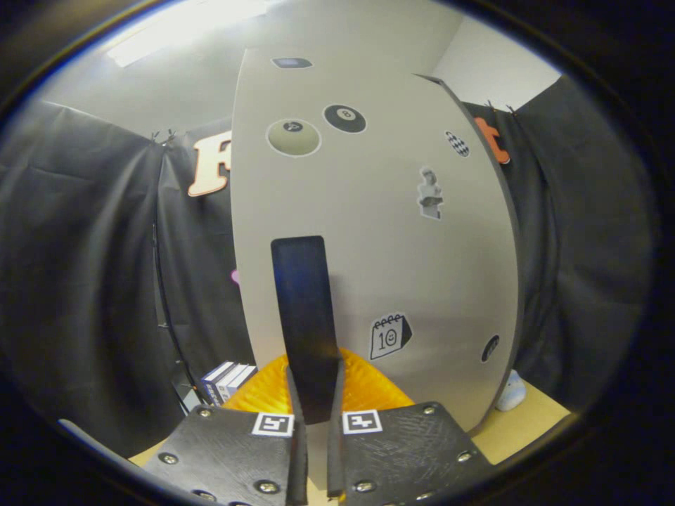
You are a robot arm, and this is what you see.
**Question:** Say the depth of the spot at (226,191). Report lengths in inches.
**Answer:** About 31.3 inches.

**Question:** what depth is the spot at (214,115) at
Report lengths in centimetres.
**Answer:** It's roughly 86.7 centimetres from the lens.

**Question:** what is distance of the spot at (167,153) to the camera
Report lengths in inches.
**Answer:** I'd estimate 32.0 inches.

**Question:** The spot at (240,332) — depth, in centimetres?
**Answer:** About 71.9 centimetres from the camera.

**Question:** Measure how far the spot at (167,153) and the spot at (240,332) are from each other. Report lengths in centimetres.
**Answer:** Somewhere around 103.6 centimetres.

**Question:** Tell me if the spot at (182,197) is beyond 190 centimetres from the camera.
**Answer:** no

